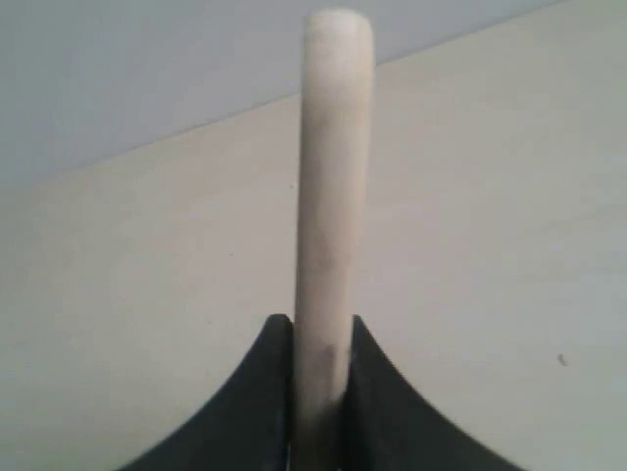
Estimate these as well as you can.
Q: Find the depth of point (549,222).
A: 24.3 centimeters
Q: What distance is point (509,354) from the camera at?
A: 20.9 centimeters
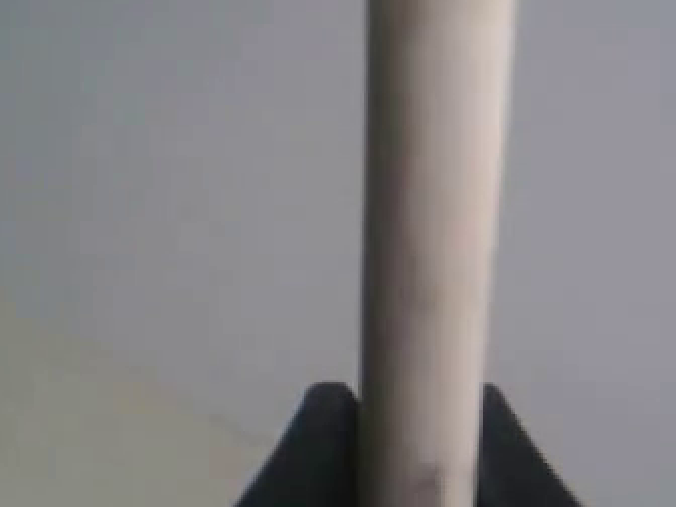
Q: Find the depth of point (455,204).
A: 8.0 centimeters
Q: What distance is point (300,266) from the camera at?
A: 72.4 centimeters
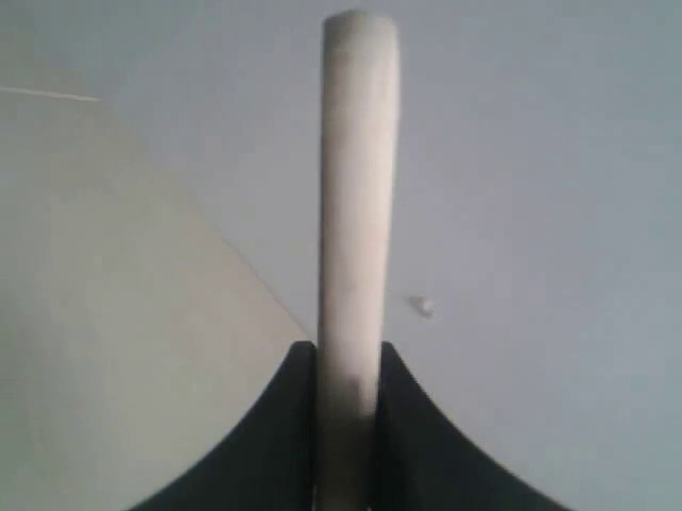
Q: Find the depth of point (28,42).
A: 71.8 centimeters
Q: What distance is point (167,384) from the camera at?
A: 42.0 centimeters
